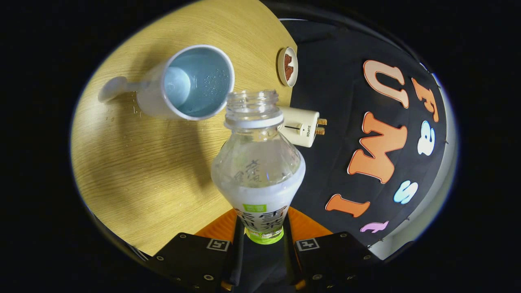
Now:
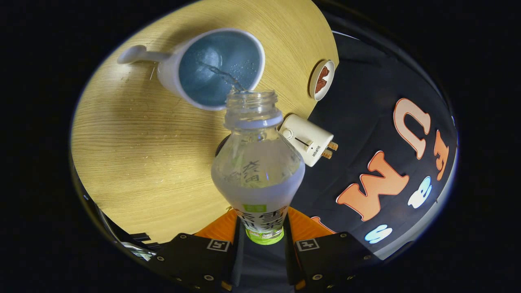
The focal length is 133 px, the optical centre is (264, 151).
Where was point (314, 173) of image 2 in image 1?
[315, 151]
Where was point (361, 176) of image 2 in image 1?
[360, 140]
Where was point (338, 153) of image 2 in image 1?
[329, 126]
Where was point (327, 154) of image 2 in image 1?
[320, 130]
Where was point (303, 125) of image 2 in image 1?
[288, 112]
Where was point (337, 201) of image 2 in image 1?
[348, 172]
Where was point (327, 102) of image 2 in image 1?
[300, 85]
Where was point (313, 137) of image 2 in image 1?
[301, 119]
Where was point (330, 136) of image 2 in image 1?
[316, 113]
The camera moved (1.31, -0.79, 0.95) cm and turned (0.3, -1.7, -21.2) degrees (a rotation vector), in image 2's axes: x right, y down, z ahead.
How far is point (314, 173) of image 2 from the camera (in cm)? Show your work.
Match in image 1: (315, 151)
Lens distortion: small
With the camera's turn undone = (315, 151) rotated by (-0.3, 1.7, 21.2) degrees = (316, 171)
Parallax in x = 316 - 314 = 2 px, too small to triangulate
Estimated depth ≈ 60.6 cm
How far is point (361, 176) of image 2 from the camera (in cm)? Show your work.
Match in image 1: (360, 140)
Lens distortion: too large to triangulate
Estimated depth ≈ 48.8 cm
